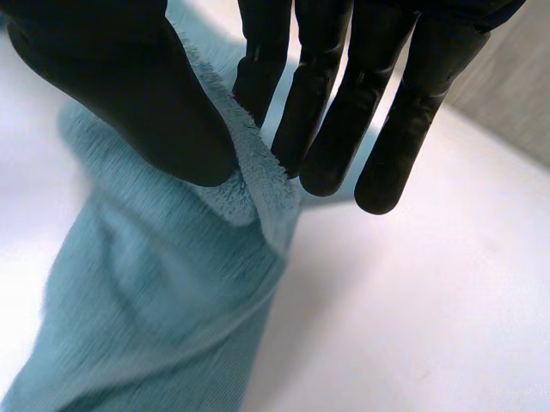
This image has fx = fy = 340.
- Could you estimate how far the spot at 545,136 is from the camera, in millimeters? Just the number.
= 530
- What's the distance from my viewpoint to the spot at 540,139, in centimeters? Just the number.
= 53.5
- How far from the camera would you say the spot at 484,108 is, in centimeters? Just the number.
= 57.9
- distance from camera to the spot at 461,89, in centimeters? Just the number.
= 59.6
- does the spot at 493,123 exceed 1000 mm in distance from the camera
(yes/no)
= no
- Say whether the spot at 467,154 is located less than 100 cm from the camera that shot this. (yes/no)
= yes
